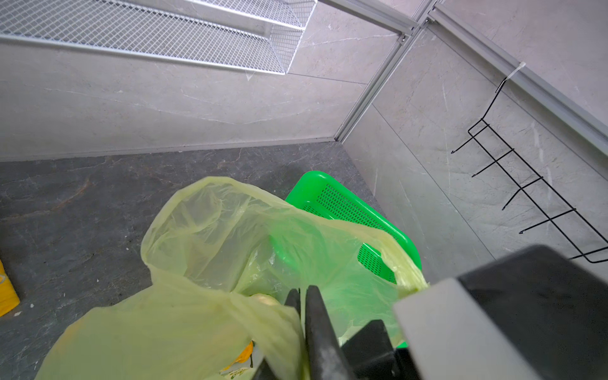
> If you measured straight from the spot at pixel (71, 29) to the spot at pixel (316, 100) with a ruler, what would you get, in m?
Approx. 0.542 m.
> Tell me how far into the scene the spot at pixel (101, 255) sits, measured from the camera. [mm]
Approx. 381 mm.
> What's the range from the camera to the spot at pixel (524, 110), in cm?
Approx. 47.1 cm.
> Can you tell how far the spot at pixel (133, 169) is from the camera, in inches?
Approx. 19.1 in.
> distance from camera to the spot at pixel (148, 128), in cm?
Approx. 49.7 cm.
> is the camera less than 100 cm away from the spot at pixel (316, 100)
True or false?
True.
